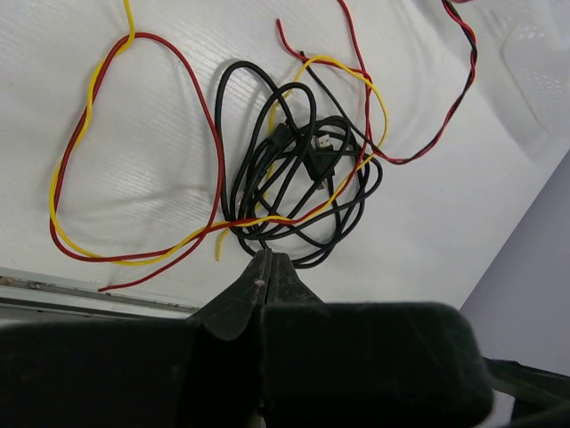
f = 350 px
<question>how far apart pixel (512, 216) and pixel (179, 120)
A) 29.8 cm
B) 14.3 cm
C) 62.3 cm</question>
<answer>C) 62.3 cm</answer>
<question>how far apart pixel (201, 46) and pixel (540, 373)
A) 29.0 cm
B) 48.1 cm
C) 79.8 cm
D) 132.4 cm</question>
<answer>A) 29.0 cm</answer>
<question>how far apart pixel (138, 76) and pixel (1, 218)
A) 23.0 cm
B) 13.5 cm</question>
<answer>B) 13.5 cm</answer>
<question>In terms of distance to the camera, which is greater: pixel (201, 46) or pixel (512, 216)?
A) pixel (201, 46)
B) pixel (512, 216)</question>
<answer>B) pixel (512, 216)</answer>
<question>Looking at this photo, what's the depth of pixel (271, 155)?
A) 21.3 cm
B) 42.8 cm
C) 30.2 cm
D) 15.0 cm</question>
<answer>C) 30.2 cm</answer>
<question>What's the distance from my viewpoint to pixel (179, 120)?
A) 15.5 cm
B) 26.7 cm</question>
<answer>B) 26.7 cm</answer>
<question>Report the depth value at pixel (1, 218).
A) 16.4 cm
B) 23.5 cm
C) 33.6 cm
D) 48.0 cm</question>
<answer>B) 23.5 cm</answer>
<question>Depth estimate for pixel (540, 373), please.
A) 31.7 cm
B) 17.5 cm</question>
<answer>B) 17.5 cm</answer>
